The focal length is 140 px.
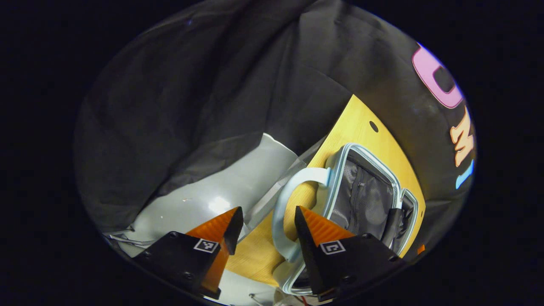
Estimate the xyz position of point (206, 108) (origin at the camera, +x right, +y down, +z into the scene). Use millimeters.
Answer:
(-251, -208, 455)

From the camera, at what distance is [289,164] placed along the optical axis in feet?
3.306

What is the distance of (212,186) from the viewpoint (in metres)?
0.803

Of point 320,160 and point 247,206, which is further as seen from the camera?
point 247,206

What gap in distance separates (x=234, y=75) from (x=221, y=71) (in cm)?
6.6

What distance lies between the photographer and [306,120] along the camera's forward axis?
29.90 inches

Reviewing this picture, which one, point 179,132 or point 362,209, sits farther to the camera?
point 179,132

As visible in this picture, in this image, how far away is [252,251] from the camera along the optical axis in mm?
142

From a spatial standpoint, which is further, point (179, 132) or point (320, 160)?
point (179, 132)

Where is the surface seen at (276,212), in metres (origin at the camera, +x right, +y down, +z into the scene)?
(0.005, 0.074, 0.143)

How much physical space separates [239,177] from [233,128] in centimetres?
39.3

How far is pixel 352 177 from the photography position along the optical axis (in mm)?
214

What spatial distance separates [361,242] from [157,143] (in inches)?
23.21

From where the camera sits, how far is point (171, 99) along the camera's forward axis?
0.294m

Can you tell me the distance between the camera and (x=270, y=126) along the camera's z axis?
0.947 m

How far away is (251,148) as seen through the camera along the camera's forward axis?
94.1 cm

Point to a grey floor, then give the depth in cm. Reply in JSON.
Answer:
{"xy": [199, 204], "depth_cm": 72.4}

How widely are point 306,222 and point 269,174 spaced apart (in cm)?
84.6
